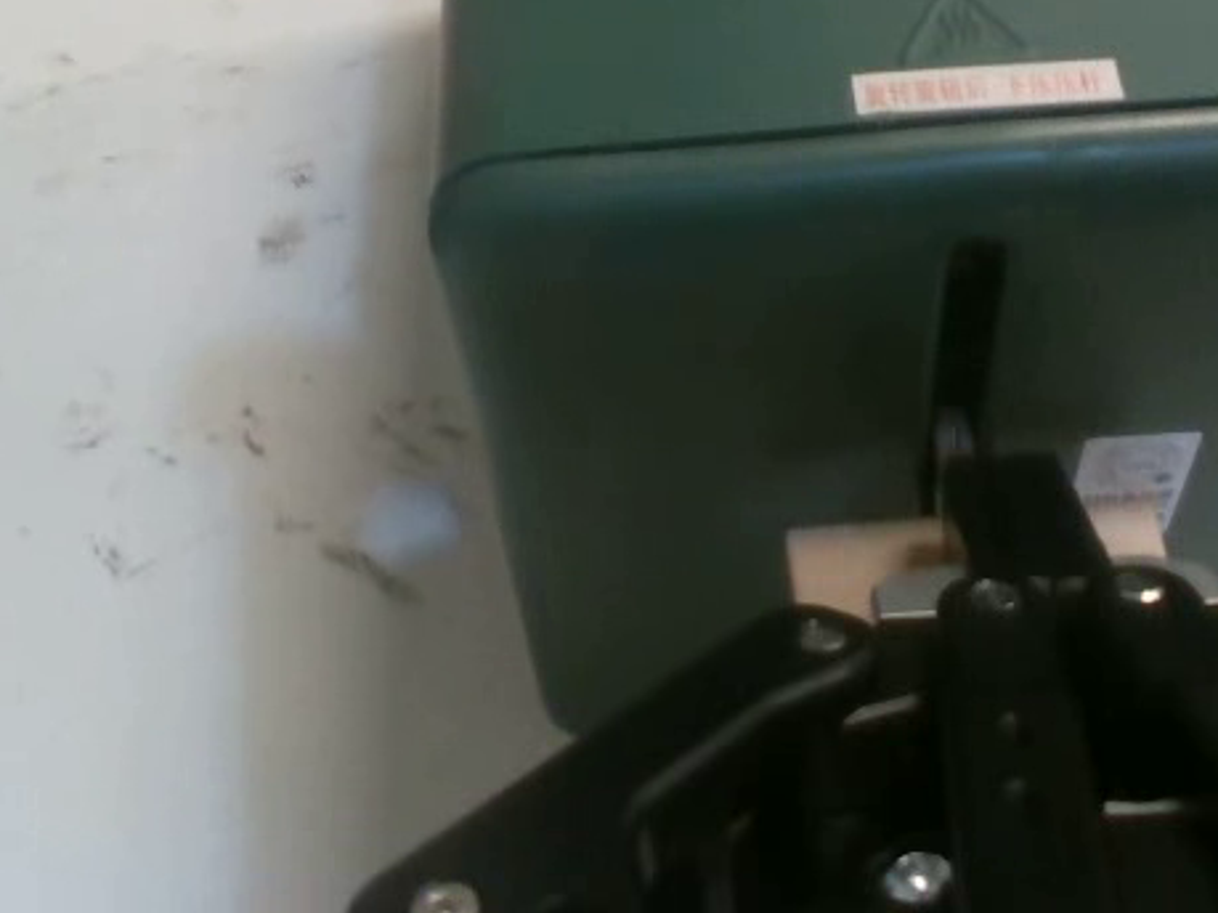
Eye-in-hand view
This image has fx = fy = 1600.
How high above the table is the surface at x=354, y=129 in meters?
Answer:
~0.000 m
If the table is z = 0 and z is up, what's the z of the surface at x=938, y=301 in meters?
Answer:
~0.136 m
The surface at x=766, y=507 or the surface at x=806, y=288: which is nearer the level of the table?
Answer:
the surface at x=766, y=507
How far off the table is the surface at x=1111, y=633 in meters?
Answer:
~0.165 m
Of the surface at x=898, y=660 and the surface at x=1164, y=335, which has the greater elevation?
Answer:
the surface at x=898, y=660
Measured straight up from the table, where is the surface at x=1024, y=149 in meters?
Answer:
~0.158 m
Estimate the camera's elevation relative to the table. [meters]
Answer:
~0.289 m
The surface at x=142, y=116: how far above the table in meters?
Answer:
~0.000 m
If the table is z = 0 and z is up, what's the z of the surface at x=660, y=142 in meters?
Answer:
~0.158 m
